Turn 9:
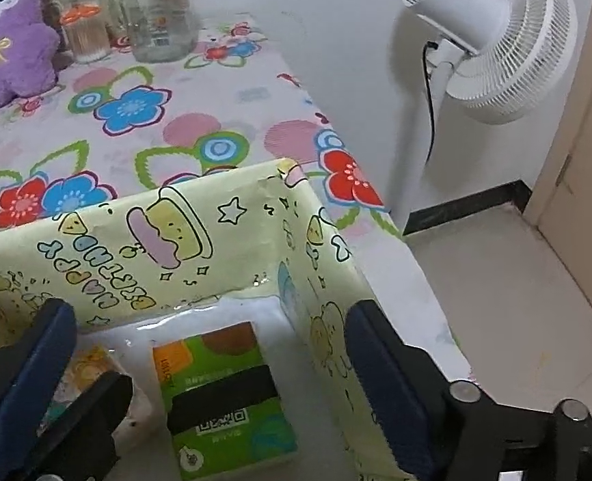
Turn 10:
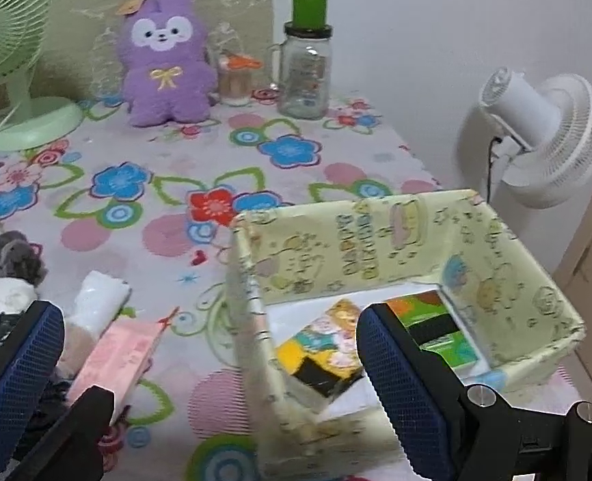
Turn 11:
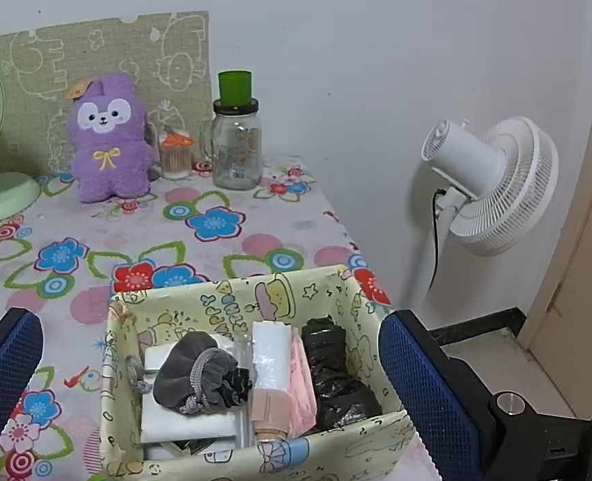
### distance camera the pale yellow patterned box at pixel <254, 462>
20.6 cm

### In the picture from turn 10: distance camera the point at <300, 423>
16.4 cm

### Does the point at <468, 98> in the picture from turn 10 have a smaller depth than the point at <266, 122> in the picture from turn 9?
no

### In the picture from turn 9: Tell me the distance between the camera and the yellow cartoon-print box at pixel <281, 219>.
20.1 cm

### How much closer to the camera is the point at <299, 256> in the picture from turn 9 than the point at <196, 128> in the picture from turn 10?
38.8 cm

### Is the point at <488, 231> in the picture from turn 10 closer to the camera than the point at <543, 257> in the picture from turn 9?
yes

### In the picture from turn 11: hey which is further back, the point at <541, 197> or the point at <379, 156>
the point at <379, 156>

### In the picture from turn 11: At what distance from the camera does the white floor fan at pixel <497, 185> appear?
73.6 cm

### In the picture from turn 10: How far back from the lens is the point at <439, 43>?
73.5 cm

